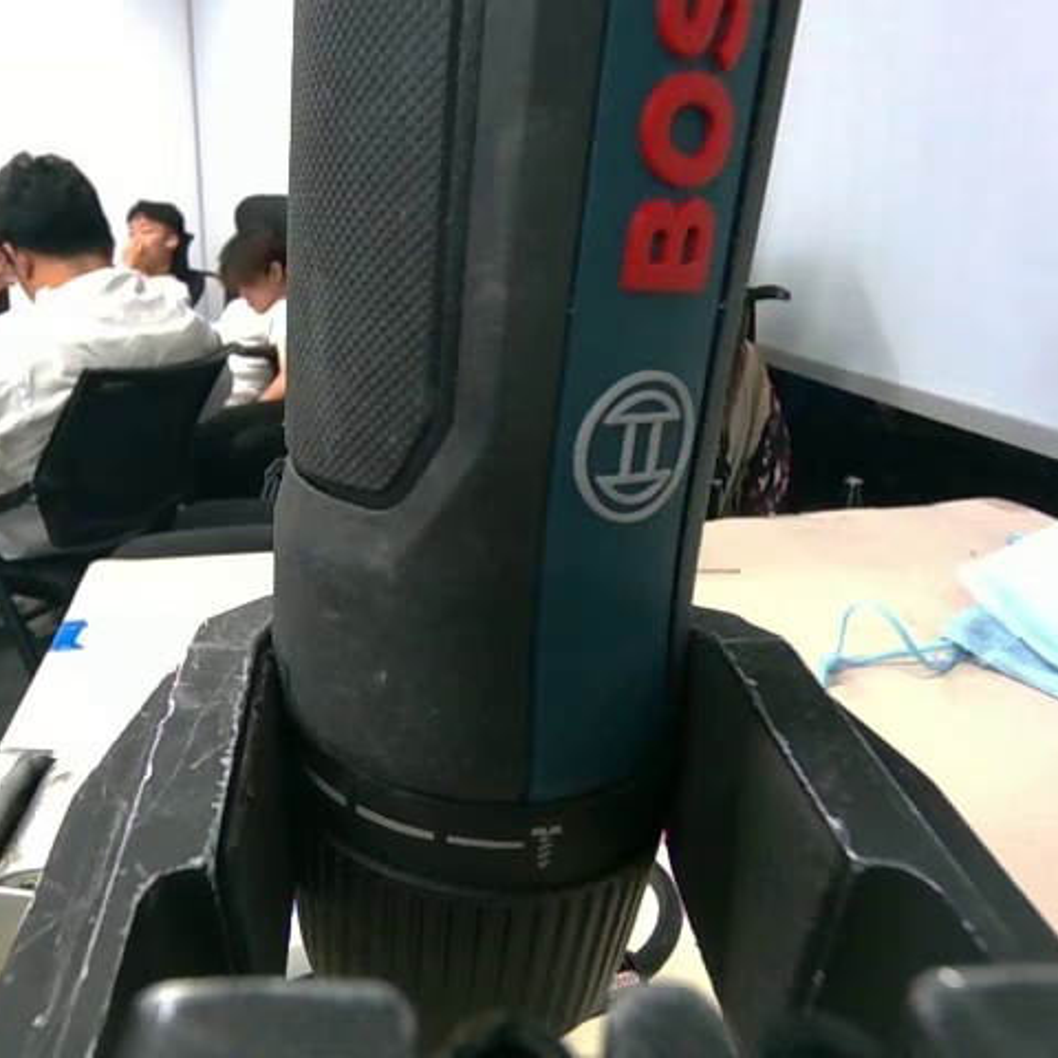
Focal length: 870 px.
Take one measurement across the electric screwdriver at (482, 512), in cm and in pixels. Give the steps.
Real span ≈ 3.4 cm
Endpoints: (279, 504), (699, 521)
Span in the image = √((699 − 279)² + (521 − 504)²) = 420 px
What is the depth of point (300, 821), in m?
0.078
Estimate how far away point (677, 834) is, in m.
0.081
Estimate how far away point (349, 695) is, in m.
0.070
